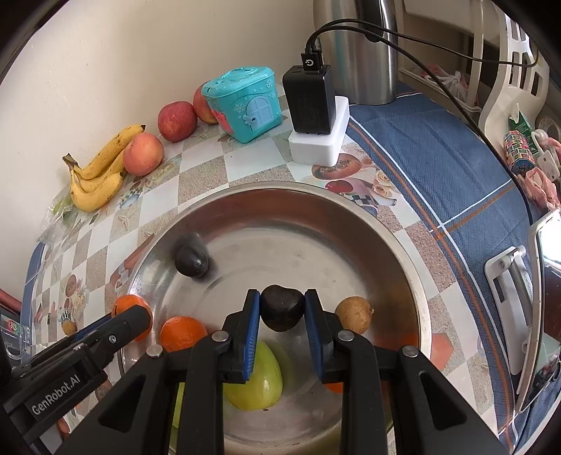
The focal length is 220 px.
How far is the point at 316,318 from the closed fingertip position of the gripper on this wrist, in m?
0.040

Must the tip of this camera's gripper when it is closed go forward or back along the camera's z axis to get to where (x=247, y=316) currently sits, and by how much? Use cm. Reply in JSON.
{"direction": "back", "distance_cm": 3.6}

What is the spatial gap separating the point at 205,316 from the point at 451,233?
22.4 centimetres

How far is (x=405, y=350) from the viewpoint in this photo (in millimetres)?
65

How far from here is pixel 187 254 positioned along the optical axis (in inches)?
6.67

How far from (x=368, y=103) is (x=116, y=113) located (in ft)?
1.550

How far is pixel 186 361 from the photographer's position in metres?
0.068

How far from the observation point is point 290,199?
16.5 centimetres

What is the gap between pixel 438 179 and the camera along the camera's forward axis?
17.1cm

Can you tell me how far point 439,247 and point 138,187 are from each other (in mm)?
388

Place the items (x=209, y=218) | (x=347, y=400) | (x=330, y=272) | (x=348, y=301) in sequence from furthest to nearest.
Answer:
(x=209, y=218) > (x=330, y=272) > (x=348, y=301) > (x=347, y=400)

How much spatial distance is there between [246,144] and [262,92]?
0.072m

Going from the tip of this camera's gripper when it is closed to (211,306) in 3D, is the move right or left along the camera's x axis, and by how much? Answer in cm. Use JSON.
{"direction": "left", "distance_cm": 5.7}

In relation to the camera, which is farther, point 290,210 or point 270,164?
point 270,164

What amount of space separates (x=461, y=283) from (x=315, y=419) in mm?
150

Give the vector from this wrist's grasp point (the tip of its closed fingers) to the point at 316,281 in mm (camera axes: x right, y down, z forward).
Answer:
(26, -6, 27)

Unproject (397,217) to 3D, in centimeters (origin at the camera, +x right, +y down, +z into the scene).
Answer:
(10.1, -2.0, 16.4)

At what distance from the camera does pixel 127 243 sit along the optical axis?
22.6cm

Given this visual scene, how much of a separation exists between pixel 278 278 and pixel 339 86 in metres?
0.295

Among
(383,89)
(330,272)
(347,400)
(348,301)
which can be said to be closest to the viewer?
(347,400)

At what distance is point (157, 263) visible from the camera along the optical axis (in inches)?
6.77

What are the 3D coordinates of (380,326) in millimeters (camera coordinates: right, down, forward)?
(67, 57, 125)

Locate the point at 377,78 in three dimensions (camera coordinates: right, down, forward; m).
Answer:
(0.142, -0.237, 0.223)

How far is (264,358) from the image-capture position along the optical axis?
0.364 feet

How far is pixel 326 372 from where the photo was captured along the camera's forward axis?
0.213ft

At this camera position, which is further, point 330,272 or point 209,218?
point 209,218

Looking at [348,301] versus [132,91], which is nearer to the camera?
[348,301]
